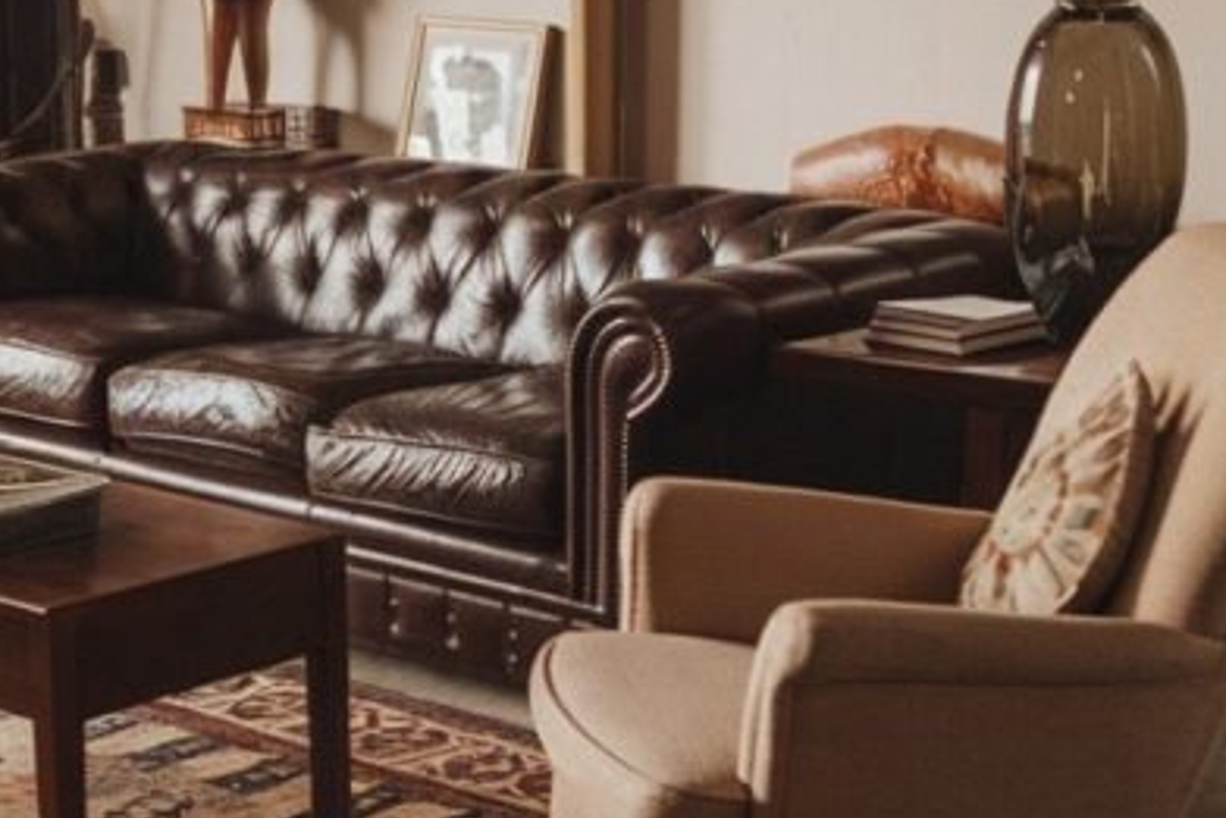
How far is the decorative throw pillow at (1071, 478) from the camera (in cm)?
343.8
